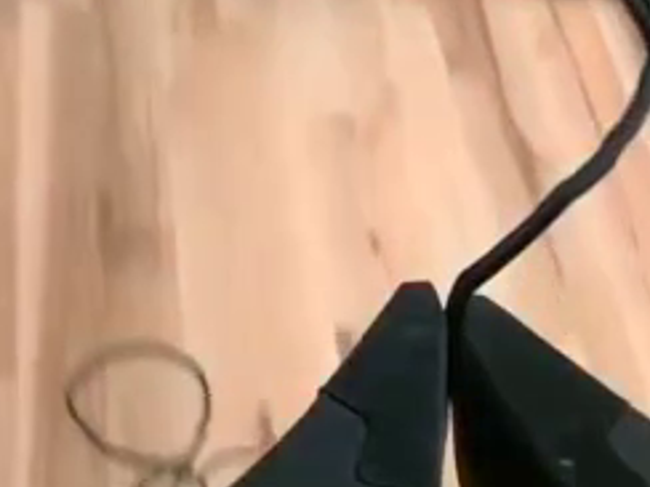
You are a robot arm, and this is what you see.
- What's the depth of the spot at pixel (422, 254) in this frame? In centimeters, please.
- about 56.9 cm
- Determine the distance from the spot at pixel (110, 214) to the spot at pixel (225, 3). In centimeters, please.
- about 19.2 cm
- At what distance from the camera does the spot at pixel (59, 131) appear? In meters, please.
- about 0.518 m
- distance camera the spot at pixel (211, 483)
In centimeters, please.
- about 45.8 cm
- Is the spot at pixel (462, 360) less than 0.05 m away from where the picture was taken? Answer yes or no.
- no
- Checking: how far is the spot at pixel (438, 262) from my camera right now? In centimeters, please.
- about 56.9 cm
